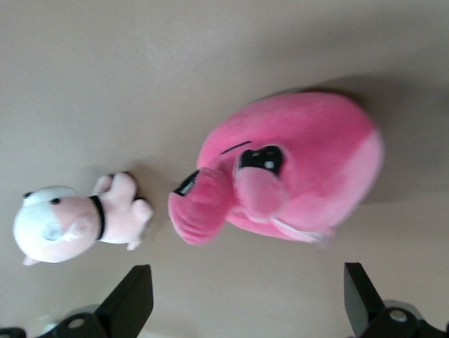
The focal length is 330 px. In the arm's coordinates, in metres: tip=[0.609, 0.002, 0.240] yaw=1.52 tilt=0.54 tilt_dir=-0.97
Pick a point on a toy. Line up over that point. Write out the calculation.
Toy: at (285, 167)
Going straight down, the gripper lands at: (316, 171)
Error right in the picture ≈ -0.014 m
Error up in the picture ≈ 0.015 m
Picture right, in the arm's axes = (cos(yaw), sin(yaw)) = (cos(1.52), sin(1.52)) = (0.051, 0.999)
Picture up, in the arm's axes = (-sin(yaw), cos(yaw)) = (-0.999, 0.051)
Move = error right · picture right + error up · picture up = -0.014 · (0.051, 0.999) + 0.015 · (-0.999, 0.051) = (-0.016, -0.013) m
Goal = tip + move = (0.609, 0.002) + (-0.016, -0.013) = (0.593, -0.011) m
Length of the move = √((-0.016)² + (-0.013)²) = 0.021 m
Lined up already (within 0.02 m)? 0.021 ≥ 0.02, so no
